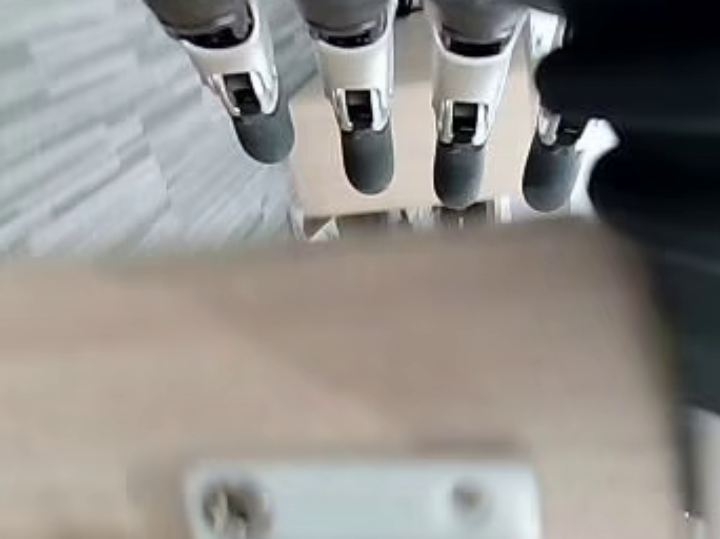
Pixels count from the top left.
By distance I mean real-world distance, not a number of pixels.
- How far is the spot at <266, 377> from the spot at <683, 417>? Roughly is fine.
- 5 cm
- Depth to the spot at <287, 508>, please. Roughly is fine.
- 8 cm
- Work out how far the spot at <702, 388> is from the camera's viewpoint. Roughly is fine.
- 7 cm
- What depth does the camera see the spot at <647, 340> at? Roughly is fine.
- 7 cm
- I'd like to know which is nearer the camera: the spot at <662, 274> or the spot at <350, 47>.
- The spot at <662, 274>
- At what distance from the camera does the spot at <266, 377> appear? Roughly is fine.
- 9 cm
